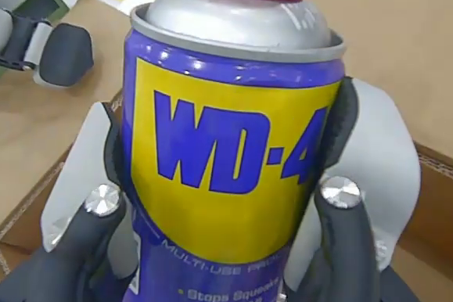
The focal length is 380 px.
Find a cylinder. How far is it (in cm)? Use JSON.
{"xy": [235, 68], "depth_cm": 8.6}
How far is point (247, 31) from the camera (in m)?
0.088
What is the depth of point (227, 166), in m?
0.094
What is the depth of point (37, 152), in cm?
31.7
